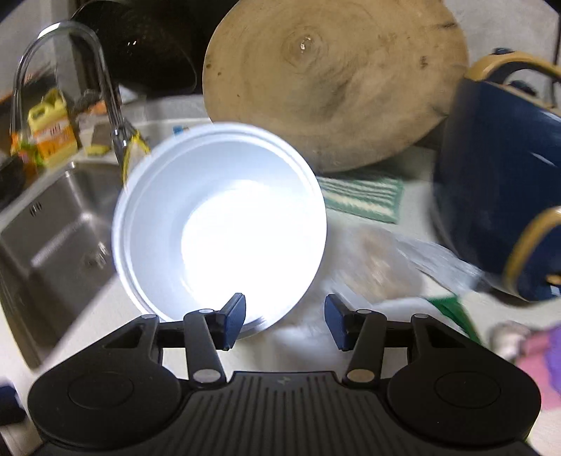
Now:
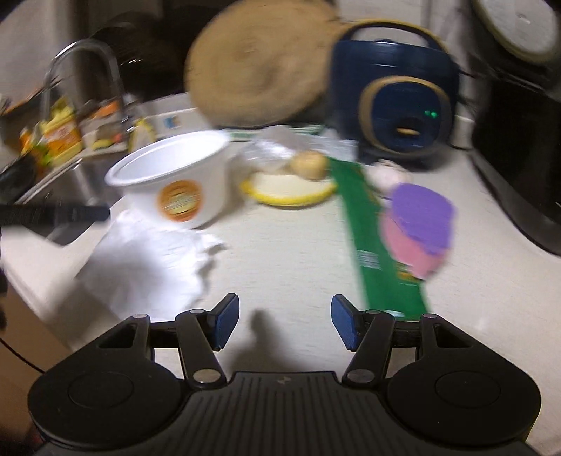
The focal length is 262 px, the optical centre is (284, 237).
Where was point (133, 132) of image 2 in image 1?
[127, 150]
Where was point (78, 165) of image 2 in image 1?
[70, 173]
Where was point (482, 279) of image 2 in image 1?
out of view
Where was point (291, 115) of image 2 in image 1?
[363, 166]
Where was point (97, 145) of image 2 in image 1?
[91, 149]
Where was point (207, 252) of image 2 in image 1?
out of view
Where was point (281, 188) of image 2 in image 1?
hidden
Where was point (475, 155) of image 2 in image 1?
out of view
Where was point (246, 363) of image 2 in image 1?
out of view
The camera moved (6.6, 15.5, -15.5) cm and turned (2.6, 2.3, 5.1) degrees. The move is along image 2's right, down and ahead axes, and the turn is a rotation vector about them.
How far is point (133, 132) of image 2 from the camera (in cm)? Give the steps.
Same point in image 1: (127, 150)
Lens distortion: too large to triangulate
Depth by eye ≈ 55.4 cm
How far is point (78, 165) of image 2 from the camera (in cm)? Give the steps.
Same point in image 1: (70, 173)
Lens distortion: too large to triangulate
Depth by eye ≈ 73.2 cm
